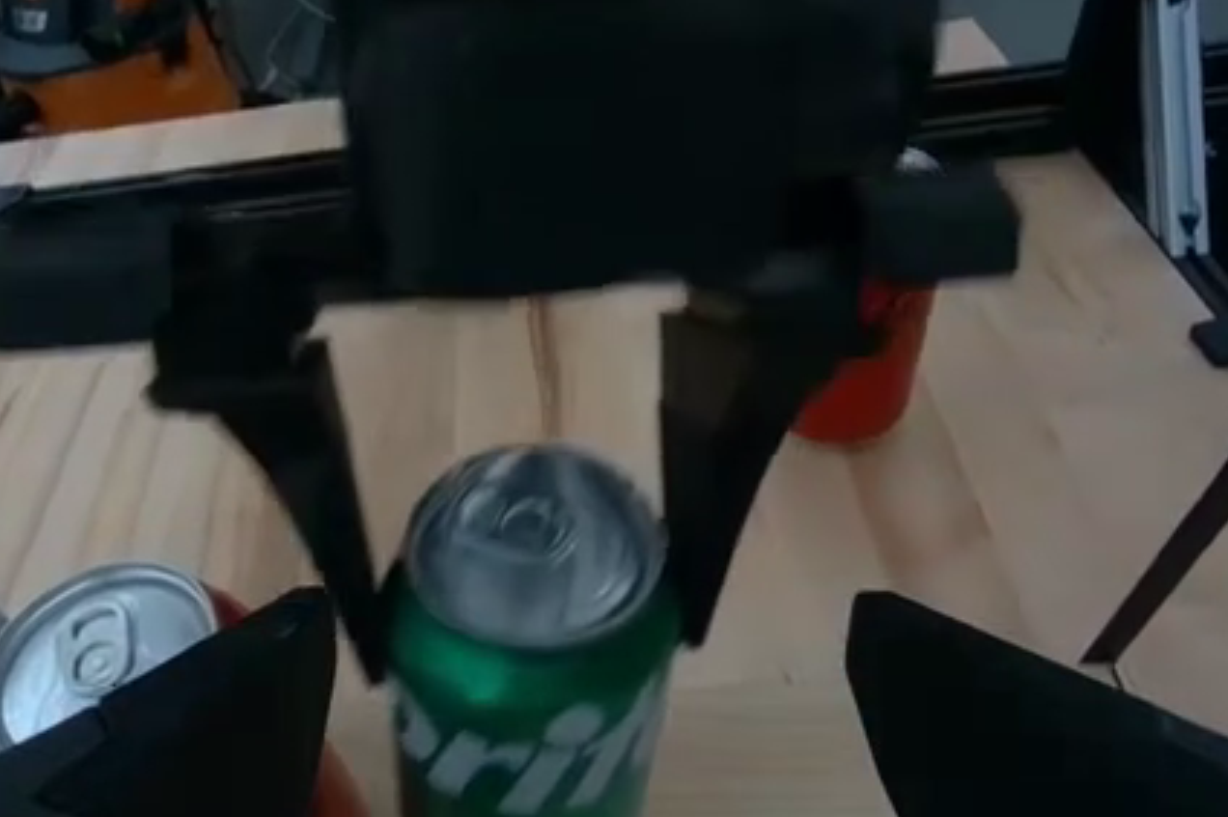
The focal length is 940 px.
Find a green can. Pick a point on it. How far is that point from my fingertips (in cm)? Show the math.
Where the fingertips would meet: pixel (603, 638), depth ≈ 11.0 cm
Green can: pixel (540, 609), depth ≈ 18.0 cm
Ahead = object depth − fingertip depth = 18.0 − 11.0 = 7.0 cm
Right of the fingertips ≈ -0.6 cm
Down from the fingertips ≈ 0.7 cm
Straight-line distance = √(ahead² + right² + down²) = √(7.0² + (-0.6)² + 0.7²) = 7.1 cm
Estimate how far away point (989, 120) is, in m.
0.576
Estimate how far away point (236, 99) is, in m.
2.124
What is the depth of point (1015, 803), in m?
0.078
